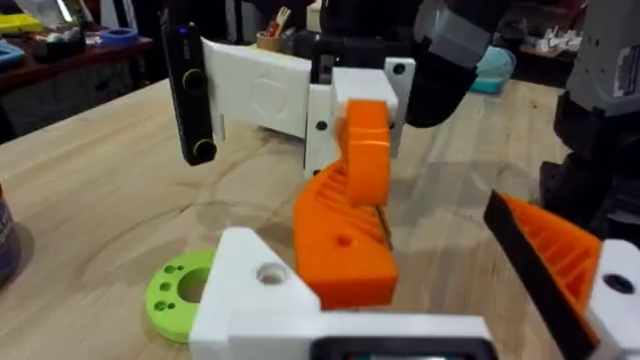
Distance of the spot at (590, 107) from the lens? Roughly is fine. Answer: About 13 inches.
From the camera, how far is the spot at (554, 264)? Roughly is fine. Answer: About 5 inches.
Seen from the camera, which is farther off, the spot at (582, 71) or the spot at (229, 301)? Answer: The spot at (582, 71).
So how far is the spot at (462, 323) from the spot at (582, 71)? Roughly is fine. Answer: About 14 inches.
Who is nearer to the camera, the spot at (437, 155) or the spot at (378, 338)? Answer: The spot at (378, 338).
